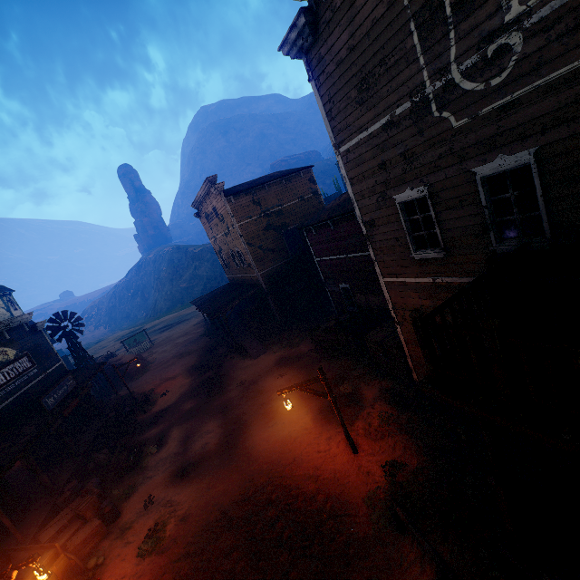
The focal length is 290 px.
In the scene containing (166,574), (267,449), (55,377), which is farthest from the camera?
(55,377)

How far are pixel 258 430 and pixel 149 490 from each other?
4.95 metres

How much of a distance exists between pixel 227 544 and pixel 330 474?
3595mm

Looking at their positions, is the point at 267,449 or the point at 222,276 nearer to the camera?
the point at 267,449

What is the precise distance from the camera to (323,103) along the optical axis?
7906 mm

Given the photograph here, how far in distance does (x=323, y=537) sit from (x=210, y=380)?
45.6ft

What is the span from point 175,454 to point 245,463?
14.6ft

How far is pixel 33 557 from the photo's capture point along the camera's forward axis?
22.2 feet

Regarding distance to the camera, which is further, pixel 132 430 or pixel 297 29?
pixel 132 430

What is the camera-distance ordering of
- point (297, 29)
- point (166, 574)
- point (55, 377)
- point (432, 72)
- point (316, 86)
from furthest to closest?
1. point (55, 377)
2. point (166, 574)
3. point (316, 86)
4. point (297, 29)
5. point (432, 72)

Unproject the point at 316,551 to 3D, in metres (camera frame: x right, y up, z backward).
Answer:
(0.68, -6.66, -7.39)

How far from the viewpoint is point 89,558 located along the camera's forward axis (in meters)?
9.97

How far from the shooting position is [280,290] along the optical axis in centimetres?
2166

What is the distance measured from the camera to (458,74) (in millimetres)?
5055

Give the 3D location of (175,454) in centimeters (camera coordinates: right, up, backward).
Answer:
(-539, -773, -1362)

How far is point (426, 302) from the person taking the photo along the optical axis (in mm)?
8023

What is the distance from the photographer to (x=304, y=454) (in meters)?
10.5

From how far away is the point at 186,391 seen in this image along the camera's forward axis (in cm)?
1998

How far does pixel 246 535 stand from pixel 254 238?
17634 millimetres

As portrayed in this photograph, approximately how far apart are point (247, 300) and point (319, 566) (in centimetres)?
2292

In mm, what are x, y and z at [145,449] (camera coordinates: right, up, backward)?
(-7414, -8158, -14875)

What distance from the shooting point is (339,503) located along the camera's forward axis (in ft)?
27.3
